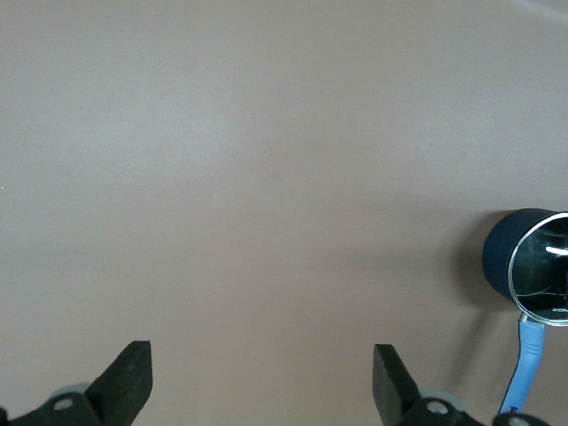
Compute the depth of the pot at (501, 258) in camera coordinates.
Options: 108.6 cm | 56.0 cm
56.0 cm
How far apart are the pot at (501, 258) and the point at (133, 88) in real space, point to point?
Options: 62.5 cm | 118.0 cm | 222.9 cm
62.5 cm
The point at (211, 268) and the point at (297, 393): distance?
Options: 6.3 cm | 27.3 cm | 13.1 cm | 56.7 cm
27.3 cm
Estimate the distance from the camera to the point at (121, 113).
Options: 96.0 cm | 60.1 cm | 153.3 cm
60.1 cm
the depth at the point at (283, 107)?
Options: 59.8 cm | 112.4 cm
59.8 cm
